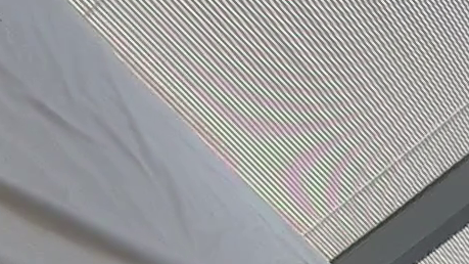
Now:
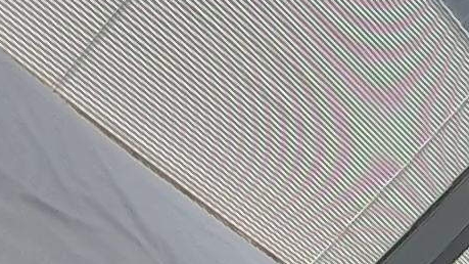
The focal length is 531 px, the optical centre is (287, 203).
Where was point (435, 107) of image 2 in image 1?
[455, 83]
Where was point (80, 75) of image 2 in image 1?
[106, 5]
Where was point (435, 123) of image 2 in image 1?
[452, 98]
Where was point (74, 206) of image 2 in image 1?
[79, 119]
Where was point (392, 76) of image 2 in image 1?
[416, 44]
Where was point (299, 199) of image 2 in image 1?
[306, 153]
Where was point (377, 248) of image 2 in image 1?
[376, 214]
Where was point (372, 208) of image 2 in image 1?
[377, 173]
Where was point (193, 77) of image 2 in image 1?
[217, 16]
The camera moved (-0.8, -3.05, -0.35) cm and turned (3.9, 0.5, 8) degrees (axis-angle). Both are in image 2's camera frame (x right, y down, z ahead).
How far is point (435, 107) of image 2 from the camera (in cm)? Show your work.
In image 1: (455, 83)
Lens distortion: too large to triangulate
Estimated depth ≈ 142.8 cm
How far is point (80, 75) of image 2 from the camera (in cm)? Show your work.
In image 1: (106, 5)
Lens distortion: too large to triangulate
Estimated depth ≈ 114.2 cm
